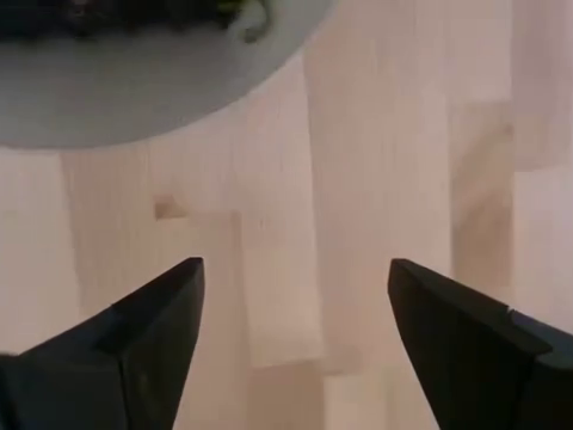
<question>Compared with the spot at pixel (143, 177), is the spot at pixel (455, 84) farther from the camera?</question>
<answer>yes</answer>
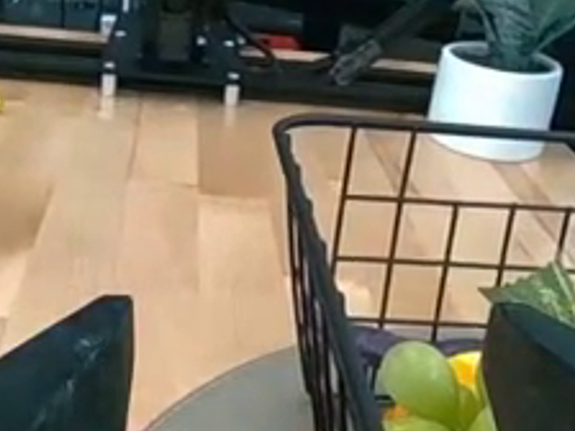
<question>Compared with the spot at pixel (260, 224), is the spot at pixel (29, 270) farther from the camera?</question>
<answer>no</answer>
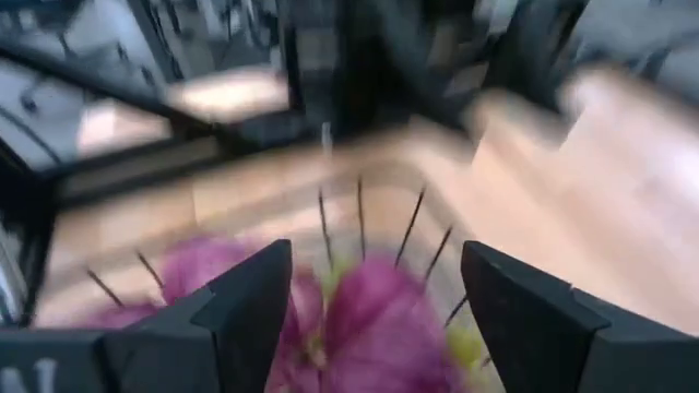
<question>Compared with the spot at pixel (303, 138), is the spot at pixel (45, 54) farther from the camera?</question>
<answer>no</answer>
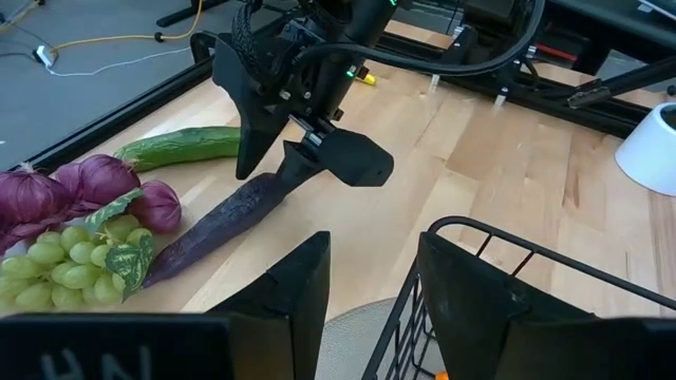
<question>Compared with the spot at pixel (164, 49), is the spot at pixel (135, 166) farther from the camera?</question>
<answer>no</answer>
